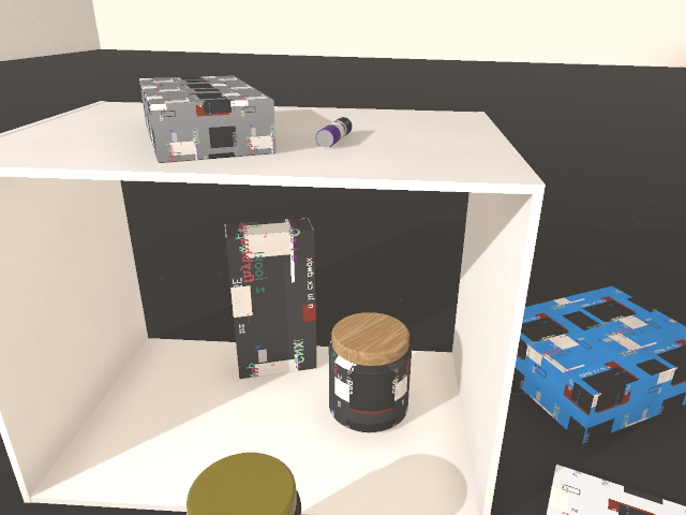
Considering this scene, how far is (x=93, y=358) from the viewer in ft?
1.877

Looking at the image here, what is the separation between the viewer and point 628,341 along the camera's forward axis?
59.4cm

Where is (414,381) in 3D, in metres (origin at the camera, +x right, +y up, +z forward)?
(0.082, -0.142, 0.619)

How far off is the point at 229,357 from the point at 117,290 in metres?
0.151

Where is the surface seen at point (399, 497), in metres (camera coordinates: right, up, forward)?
(0.050, -0.210, 0.473)

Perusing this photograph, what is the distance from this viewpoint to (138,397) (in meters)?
0.596

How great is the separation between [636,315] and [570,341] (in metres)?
0.115

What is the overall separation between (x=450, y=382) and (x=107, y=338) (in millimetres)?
384

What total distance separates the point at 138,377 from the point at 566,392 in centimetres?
46.9

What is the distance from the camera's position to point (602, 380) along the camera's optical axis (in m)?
0.532

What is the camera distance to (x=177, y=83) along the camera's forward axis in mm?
435

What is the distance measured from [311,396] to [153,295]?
34.3 cm

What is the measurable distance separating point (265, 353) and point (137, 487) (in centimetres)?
18.7

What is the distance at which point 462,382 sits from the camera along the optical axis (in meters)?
0.578

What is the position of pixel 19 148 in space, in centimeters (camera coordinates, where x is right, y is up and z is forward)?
(-22.9, 7.7, 39.2)

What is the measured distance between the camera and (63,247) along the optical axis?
1.680 ft

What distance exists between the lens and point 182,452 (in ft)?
1.716

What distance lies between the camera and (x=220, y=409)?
1.896ft
